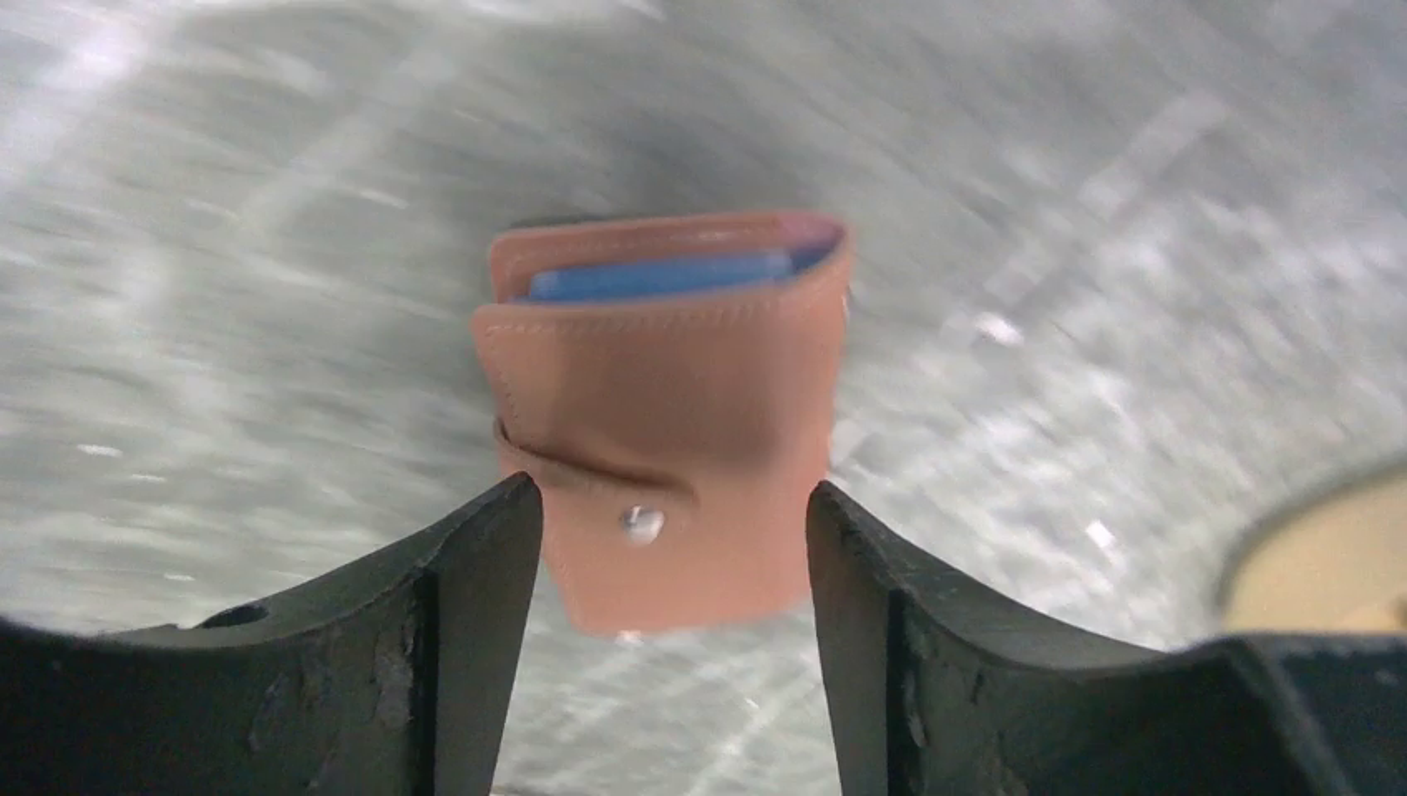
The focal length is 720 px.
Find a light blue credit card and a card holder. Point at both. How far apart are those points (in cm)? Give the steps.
Light blue credit card: at (656, 276), depth ≈ 13.9 cm
Card holder: at (664, 417), depth ≈ 14.7 cm
Difference in the image plane ≈ 2.7 cm
Depth difference = 14.7 - 13.9 = 0.8 cm
Total distance = √(difference in the image plane² + depth difference²) = √(2.7² + 0.8²) = 2.8 cm
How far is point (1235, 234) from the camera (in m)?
0.174
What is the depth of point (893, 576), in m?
0.092
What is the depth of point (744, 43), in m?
0.126
